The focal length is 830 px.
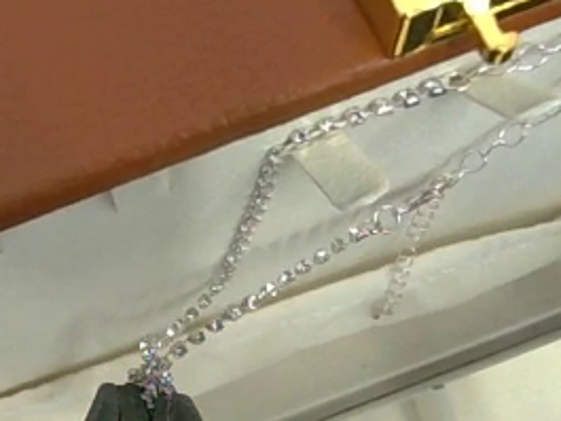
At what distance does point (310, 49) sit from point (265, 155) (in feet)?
0.175

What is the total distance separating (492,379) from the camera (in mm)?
292

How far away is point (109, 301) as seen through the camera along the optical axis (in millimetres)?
158

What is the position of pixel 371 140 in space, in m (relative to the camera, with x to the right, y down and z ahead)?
(0.014, -0.011, 0.139)

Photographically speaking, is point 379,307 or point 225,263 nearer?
point 225,263

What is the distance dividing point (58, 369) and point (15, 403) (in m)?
0.016

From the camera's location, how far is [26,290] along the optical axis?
0.141 m

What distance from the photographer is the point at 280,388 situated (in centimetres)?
23.2

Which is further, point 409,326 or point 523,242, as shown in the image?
point 409,326

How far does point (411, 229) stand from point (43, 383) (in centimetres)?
8.9

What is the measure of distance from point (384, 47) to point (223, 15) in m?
0.015

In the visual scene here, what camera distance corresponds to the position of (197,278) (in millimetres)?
163

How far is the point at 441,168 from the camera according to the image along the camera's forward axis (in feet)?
0.524

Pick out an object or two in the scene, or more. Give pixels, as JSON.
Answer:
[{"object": "thin silver chain necklace", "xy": [339, 244]}]

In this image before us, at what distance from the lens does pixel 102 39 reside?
2.99 inches

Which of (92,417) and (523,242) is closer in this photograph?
(92,417)

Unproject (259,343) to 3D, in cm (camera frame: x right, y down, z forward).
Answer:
(-0.5, 3.4, 20.8)

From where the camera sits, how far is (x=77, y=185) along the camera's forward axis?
7.4 cm
